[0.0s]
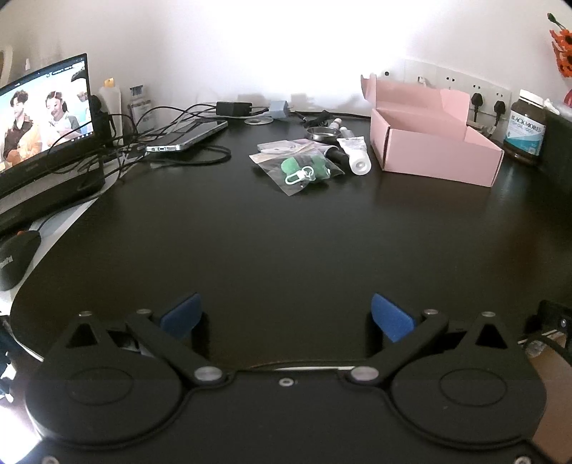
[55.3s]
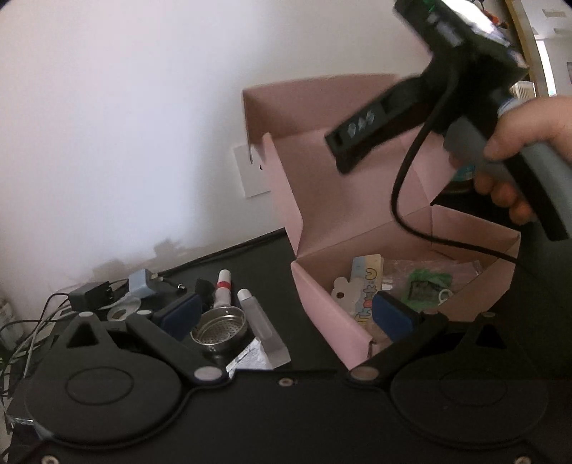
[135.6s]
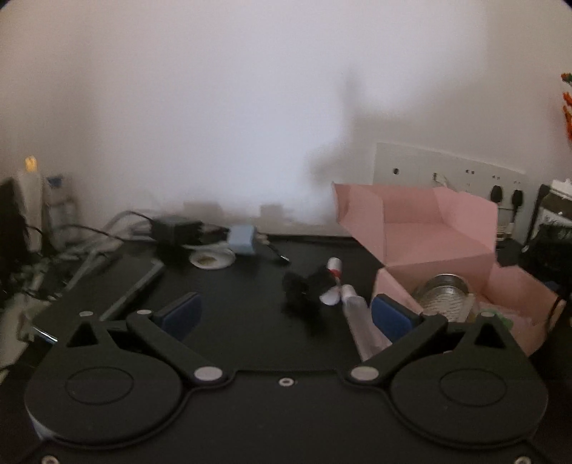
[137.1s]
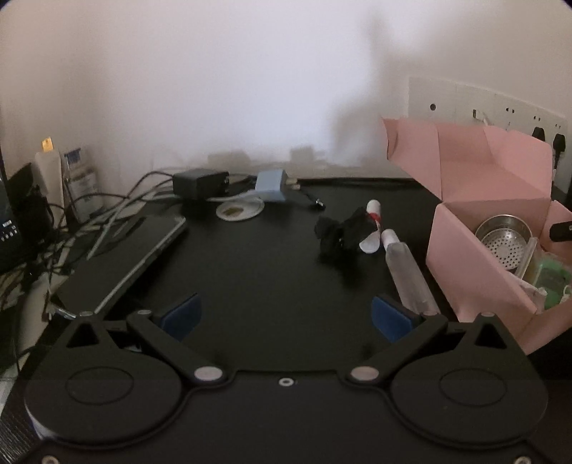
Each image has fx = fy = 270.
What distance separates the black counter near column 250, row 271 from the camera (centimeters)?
21.7 centimeters
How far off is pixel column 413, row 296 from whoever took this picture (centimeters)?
16.3 centimeters
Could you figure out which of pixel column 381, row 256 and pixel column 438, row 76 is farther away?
pixel column 438, row 76
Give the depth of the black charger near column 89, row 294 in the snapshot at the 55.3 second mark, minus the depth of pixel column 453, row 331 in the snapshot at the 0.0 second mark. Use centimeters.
22.7 centimeters
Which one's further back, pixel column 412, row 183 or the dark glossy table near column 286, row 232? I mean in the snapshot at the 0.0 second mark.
pixel column 412, row 183
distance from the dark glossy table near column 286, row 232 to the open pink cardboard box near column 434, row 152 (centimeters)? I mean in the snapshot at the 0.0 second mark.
21.7 centimeters
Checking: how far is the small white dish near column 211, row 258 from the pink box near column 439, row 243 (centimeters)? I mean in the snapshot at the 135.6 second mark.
27.5 centimeters
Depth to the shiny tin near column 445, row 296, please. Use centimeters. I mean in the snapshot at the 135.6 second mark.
20.9 centimeters
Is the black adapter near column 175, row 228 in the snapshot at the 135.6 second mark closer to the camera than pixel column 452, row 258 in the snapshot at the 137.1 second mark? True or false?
false
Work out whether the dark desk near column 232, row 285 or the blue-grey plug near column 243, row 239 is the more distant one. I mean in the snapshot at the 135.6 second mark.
the blue-grey plug
